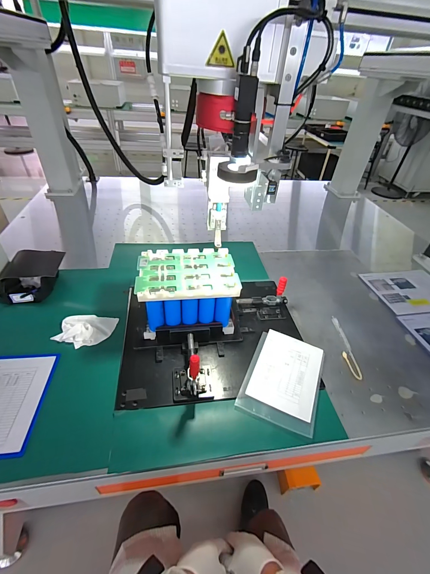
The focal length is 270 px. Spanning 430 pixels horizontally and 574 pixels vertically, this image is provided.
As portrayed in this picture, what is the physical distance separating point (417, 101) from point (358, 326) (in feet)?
3.72

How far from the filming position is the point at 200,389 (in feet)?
1.94

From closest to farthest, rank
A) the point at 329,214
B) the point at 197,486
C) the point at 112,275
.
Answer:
the point at 112,275 < the point at 197,486 < the point at 329,214

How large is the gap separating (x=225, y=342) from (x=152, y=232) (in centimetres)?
61.7

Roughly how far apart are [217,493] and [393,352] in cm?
85.0

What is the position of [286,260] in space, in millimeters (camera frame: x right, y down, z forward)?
(273, -100, 1012)

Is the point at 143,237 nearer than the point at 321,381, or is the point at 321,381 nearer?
the point at 321,381

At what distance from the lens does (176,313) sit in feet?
2.19

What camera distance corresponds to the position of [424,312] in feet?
2.76

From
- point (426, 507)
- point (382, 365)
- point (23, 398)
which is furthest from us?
point (426, 507)

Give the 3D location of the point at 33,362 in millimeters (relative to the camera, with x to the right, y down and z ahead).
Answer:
(-430, 180, 632)

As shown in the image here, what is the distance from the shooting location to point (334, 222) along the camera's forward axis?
66.36 inches

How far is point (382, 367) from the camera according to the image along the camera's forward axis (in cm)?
69.0

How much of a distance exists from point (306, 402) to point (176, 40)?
2.322ft

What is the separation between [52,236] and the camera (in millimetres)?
1389

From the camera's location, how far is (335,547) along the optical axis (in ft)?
3.54

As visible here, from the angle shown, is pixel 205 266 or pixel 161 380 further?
pixel 205 266

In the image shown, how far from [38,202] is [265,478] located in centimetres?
160.2

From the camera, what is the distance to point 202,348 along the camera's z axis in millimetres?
692

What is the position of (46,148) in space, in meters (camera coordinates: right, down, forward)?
(-0.765, -0.629, 1.207)

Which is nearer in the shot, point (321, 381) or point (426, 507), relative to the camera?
point (321, 381)

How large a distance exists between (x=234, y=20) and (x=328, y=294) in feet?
2.37

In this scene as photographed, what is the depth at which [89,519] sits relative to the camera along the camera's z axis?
102.3 centimetres
